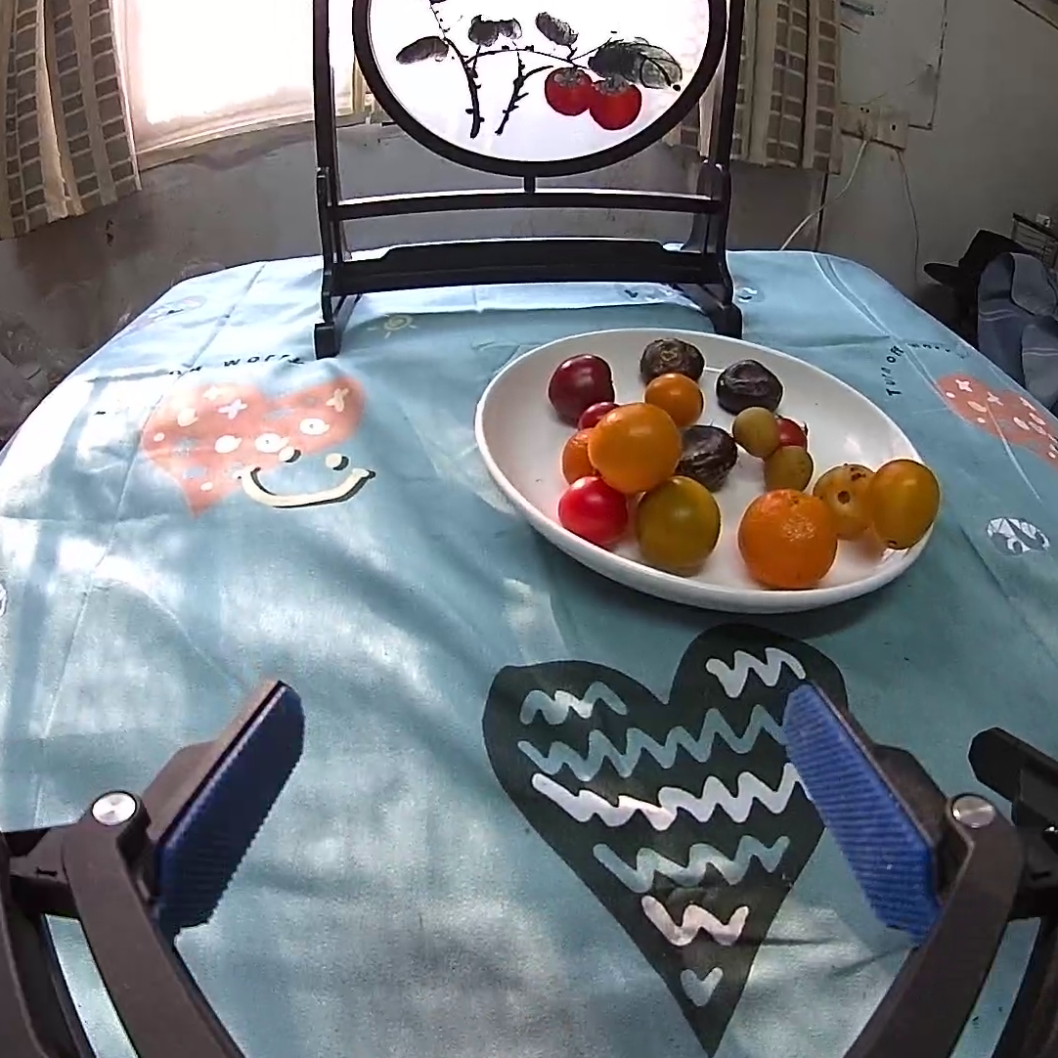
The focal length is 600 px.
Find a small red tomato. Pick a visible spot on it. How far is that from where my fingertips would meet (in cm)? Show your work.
Where the fingertips would meet: at (540, 669), depth ≈ 13.1 cm
Small red tomato: at (593, 507), depth ≈ 26.1 cm
Forward = object depth − fingertip depth = 26.1 − 13.1 = 13.0 cm
Right of the fingertips ≈ 2.2 cm
Down from the fingertips ≈ -3.7 cm
Straight-line distance = √(forward² + right² + down²) = √(13.0² + 2.2² + (-3.7)²) = 13.7 cm
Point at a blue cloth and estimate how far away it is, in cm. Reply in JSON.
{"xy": [424, 949], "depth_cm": 14.7}
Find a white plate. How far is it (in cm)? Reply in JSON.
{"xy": [522, 437], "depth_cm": 33.4}
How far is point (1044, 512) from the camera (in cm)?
30.0
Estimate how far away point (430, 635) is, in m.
0.24
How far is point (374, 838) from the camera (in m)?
0.18
